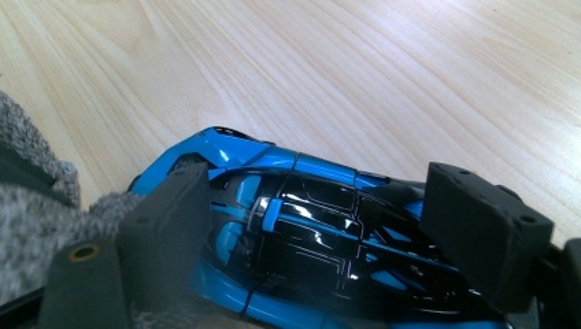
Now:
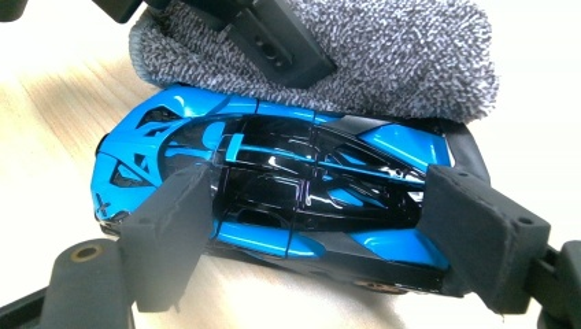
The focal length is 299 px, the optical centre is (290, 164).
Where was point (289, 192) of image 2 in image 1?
[329, 272]
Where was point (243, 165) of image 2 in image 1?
[280, 235]
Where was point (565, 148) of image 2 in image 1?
out of view
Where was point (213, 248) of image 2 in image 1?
[243, 318]
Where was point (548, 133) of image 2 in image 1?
out of view
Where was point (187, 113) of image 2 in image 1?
[222, 162]
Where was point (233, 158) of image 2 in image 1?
[271, 227]
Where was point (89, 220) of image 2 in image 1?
hidden
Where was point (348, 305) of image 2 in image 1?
out of view
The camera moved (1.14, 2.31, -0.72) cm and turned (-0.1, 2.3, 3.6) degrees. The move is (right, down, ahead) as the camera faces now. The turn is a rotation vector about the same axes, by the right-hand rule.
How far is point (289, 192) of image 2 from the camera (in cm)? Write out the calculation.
Same point in image 1: (329, 272)
Lens distortion: small
Without the rotation = (329, 272) rotated by (0.1, -2.3, -3.6) degrees = (323, 269)
Disparity in y = 269 - 192 = 77 px
Pixels from centre = 269 - 164 = 105 px
Depth = (focal length × move down - pixels from centre × move ahead) / disparity = (299 × 2.31 - 105 × (-0.72)) / 77 = (690.69 - (-75.6)) / 77 = 766.29 / 77 = 10.0 cm
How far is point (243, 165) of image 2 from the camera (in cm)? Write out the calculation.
Same point in image 1: (280, 235)
Lens distortion: small
Without the rotation = (280, 235) rotated by (0.1, -2.3, -3.6) degrees = (272, 235)
Disparity in y = 235 - 165 = 70 px
Pixels from centre = 235 - 164 = 71 px
Depth = (focal length × move down - pixels from centre × move ahead) / disparity = (299 × 2.31 - 71 × (-0.72)) / 70 = (690.69 - (-51.12)) / 70 = 741.81 / 70 = 10.6 cm
